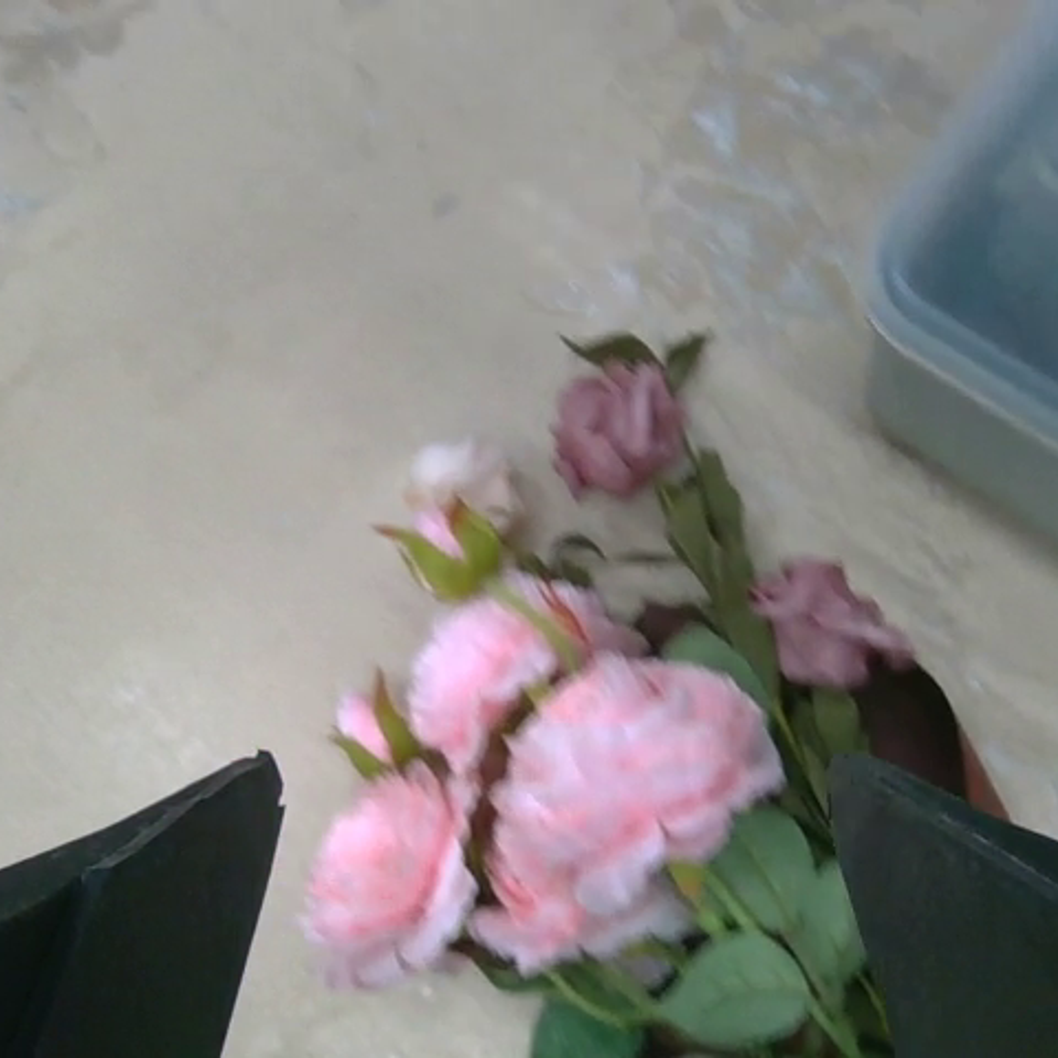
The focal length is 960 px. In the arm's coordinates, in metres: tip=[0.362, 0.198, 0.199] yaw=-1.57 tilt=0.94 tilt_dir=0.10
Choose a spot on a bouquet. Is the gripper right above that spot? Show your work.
Bouquet: at (580, 838)
Spot straight below the gripper: (607, 761)
Gap right in the picture: about -0.007 m
Gap up in the picture: about -0.019 m
Picture right, in the arm's axes = (cos(yaw), sin(yaw)) = (cos(-1.57), sin(-1.57)) = (0.001, -1.000)
Picture up, in the arm's axes = (-sin(yaw), cos(yaw)) = (1.000, 0.001)
Move = gap right * picture right + gap up * picture up = -0.007 * (0.001, -1.000) + (-0.019) * (1.000, 0.001) = (-0.019, 0.007) m
Target = tip + move = (0.362, 0.198) + (-0.019, 0.007) = (0.343, 0.205) m
Distance to move = sqrt((-0.019)^2 + 0.007^2) = 0.02025 m
Lined up (within 0.02 m)? 0.02025 >= 0.02, so no
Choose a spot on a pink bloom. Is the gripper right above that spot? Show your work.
Pink bloom: at (834, 629)
Spot straight below the gripper: (607, 761)
Gap right in the picture: about 0.063 m
Gap up in the picture: about 0.036 m
Picture right, in the arm's axes = (cos(yaw), sin(yaw)) = (cos(-1.57), sin(-1.57)) = (0.001, -1.000)
Picture up, in the arm's axes = (-sin(yaw), cos(yaw)) = (1.000, 0.001)
Move = gap right * picture right + gap up * picture up = 0.063 * (0.001, -1.000) + 0.036 * (1.000, 0.001) = (0.036, -0.063) m
Target = tip + move = (0.362, 0.198) + (0.036, -0.063) = (0.398, 0.135) m
Distance to move = sqrt(0.036^2 + (-0.063)^2) = 0.073 m
Lined up (within 0.02 m)? 0.073 >= 0.02, so no
